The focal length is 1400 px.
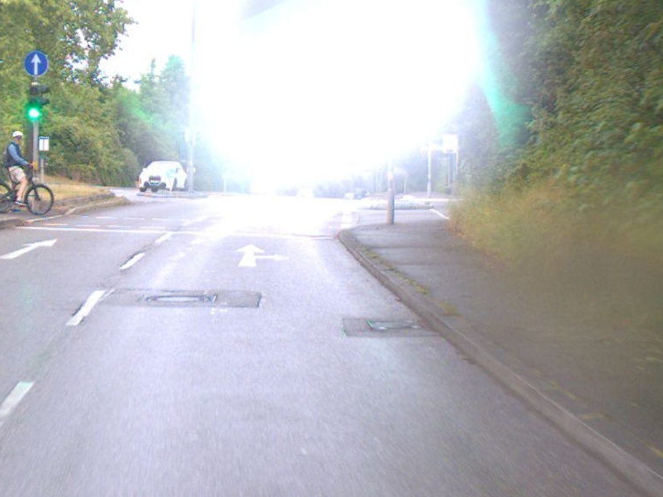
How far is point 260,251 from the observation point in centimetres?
2221

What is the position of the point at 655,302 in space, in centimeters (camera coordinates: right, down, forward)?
(252, 39, 1133)

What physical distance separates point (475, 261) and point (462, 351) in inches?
282

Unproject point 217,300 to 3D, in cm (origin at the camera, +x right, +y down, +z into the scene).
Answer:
(-117, 51, 1432)

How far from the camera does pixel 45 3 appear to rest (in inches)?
1374

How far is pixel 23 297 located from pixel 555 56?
9.79 meters

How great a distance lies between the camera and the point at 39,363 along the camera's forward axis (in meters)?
9.73

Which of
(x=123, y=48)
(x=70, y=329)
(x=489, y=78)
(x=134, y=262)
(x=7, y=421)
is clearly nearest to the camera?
(x=7, y=421)

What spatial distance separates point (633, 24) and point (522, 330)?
23.4ft

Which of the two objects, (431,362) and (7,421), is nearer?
(7,421)

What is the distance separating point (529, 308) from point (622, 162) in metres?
2.90

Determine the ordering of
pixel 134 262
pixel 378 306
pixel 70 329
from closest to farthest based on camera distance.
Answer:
pixel 70 329 → pixel 378 306 → pixel 134 262

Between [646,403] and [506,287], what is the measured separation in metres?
6.67

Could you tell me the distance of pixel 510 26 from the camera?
24840 millimetres

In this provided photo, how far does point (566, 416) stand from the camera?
8110mm

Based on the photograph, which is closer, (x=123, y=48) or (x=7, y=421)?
(x=7, y=421)

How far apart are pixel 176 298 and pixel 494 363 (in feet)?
18.6

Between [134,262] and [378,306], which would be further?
[134,262]

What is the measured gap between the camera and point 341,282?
55.3ft

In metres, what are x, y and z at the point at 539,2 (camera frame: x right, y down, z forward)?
(3.57, -4.06, 24.44)

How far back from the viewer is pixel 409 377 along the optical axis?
9626 millimetres

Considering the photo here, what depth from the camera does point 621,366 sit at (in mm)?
9251

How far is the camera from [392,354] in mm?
10771
